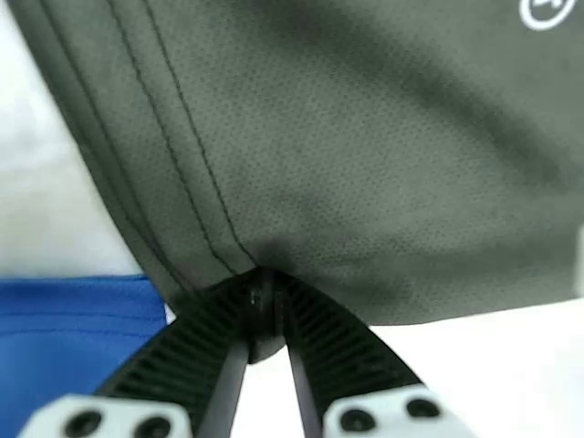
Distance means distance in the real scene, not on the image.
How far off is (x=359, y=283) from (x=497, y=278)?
0.04 m

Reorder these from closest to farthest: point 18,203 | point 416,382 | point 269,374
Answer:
point 416,382 < point 18,203 < point 269,374

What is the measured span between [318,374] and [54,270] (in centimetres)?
8.1

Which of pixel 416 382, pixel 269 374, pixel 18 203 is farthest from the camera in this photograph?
pixel 269 374

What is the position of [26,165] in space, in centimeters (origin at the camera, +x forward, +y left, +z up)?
(10.2, 6.6, 1.3)

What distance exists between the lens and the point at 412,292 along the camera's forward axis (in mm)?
119

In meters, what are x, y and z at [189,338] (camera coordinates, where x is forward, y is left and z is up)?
(0.092, 0.023, -0.026)

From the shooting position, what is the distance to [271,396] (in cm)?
14.3

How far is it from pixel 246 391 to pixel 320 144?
90 mm

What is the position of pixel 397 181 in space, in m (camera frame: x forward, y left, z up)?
(0.107, -0.027, 0.010)

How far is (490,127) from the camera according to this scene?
0.10 metres

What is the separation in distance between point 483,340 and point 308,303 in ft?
0.23

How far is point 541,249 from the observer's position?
0.387ft

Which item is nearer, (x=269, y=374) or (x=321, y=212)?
(x=321, y=212)

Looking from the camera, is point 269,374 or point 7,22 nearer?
point 7,22

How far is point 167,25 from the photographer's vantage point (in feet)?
0.29

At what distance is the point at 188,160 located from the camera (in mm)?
98

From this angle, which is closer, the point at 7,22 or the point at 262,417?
the point at 7,22

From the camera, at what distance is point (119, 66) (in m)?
0.09

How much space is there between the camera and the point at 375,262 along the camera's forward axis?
0.12 m

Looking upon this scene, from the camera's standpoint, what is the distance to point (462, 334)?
0.13m

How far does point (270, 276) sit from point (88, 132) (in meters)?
0.06
